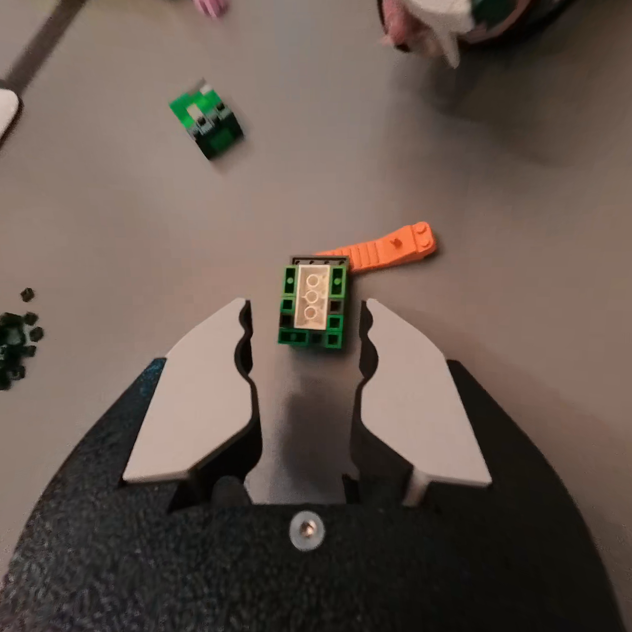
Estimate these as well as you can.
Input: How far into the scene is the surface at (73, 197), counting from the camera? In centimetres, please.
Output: about 23.8 centimetres
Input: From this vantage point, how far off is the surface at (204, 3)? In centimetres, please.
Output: about 25.8 centimetres
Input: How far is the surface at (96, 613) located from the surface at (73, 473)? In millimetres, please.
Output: about 29 millimetres
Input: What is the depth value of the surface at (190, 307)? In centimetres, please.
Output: about 18.6 centimetres
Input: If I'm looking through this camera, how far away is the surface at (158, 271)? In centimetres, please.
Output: about 19.9 centimetres
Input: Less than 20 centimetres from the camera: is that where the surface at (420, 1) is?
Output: yes
